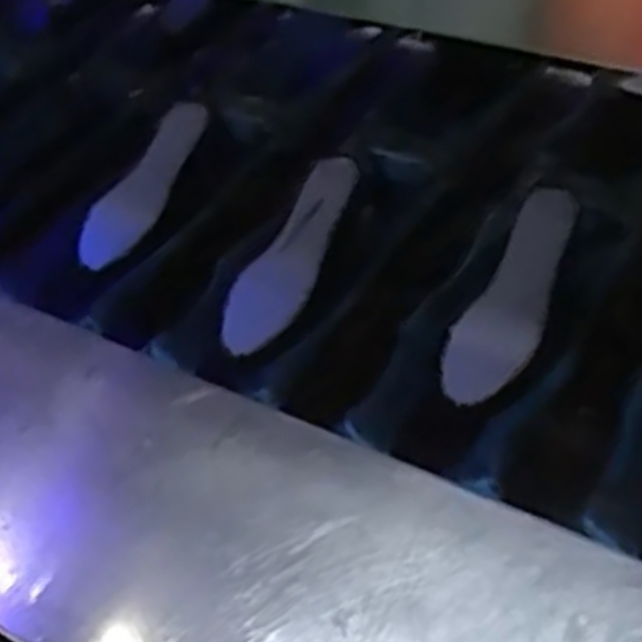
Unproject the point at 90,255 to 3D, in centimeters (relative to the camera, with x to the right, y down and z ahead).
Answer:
(-22.6, -6.4, 93.4)

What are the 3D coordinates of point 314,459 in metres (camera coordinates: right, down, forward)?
(-0.005, 0.098, 0.682)

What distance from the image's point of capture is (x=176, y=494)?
679 millimetres

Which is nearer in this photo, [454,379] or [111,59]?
[454,379]

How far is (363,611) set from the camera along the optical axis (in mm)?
600

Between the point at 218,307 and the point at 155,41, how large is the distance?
521 mm

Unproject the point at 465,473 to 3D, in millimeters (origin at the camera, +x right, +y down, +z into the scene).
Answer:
(109, 116, 730)

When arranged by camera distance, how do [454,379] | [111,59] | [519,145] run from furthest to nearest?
[111,59] → [519,145] → [454,379]

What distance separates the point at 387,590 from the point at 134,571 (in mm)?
171

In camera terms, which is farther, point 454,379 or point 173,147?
point 173,147

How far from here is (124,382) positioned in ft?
2.472

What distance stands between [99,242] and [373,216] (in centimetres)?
31.3

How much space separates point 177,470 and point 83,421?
3.64 inches

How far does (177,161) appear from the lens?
3.201ft

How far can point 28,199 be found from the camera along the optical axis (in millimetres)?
1042

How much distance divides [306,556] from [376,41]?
84.3 cm

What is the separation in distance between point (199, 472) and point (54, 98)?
2.294 feet

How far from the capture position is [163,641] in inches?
23.55

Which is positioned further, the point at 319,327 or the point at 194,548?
the point at 319,327

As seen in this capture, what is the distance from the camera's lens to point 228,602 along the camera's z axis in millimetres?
610

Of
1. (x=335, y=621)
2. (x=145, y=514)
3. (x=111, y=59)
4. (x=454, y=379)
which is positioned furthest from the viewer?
(x=111, y=59)

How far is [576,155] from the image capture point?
978mm

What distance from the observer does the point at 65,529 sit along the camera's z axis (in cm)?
67.1
